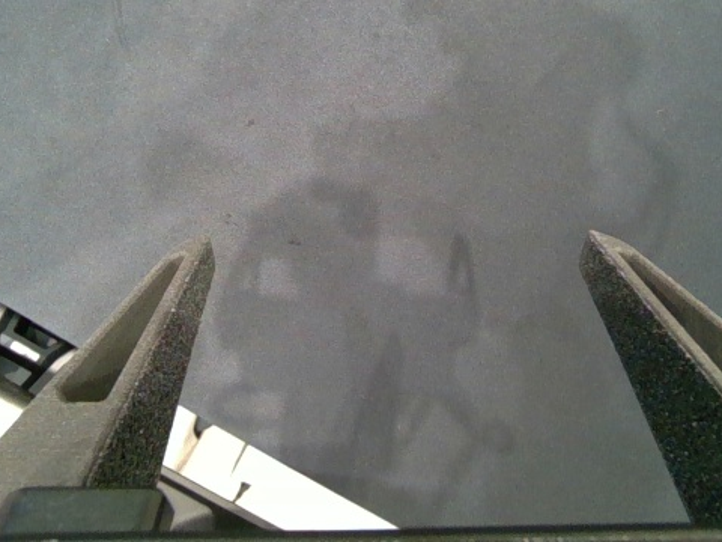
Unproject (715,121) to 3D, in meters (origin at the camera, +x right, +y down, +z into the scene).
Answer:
(0.174, -0.073, 0.239)

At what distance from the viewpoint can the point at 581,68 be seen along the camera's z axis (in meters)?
0.231

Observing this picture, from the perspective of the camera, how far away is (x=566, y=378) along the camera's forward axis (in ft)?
0.844

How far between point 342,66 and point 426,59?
0.039 metres

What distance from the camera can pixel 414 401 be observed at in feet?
0.836

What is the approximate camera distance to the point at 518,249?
24.4 centimetres

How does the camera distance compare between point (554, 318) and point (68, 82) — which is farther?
point (554, 318)

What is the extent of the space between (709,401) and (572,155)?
0.599ft

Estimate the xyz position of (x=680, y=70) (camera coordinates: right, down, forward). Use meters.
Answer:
(0.153, -0.096, 0.234)

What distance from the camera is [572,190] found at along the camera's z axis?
0.241m

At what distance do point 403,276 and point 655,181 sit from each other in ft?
0.437

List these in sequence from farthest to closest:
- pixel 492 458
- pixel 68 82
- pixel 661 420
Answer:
pixel 492 458 → pixel 68 82 → pixel 661 420

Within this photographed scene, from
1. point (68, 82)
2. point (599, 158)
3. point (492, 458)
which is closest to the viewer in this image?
point (68, 82)

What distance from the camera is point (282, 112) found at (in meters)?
0.226

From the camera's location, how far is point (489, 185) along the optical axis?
238 millimetres

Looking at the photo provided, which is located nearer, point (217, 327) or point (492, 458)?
point (217, 327)

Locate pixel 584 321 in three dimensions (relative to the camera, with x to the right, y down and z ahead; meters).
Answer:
(0.115, 0.026, 0.252)

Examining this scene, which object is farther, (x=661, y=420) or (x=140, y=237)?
(x=140, y=237)

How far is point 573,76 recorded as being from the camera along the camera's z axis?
23.1cm

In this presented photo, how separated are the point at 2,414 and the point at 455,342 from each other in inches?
10.22

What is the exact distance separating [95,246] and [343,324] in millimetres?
125

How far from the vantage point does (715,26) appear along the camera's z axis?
231mm
